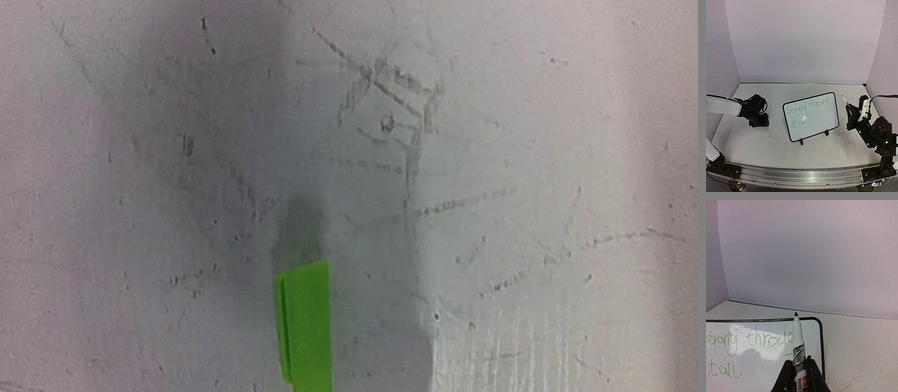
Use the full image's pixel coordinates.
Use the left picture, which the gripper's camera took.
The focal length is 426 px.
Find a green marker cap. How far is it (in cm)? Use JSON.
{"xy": [307, 335], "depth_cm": 11.1}
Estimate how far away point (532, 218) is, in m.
0.128
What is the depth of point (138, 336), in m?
0.108
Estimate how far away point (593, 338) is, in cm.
13.4
